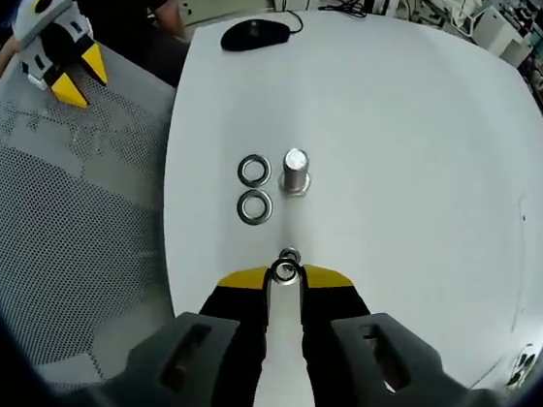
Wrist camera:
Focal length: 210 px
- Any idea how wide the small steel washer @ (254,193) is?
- 3.6 centimetres
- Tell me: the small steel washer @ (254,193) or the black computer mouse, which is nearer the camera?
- the small steel washer
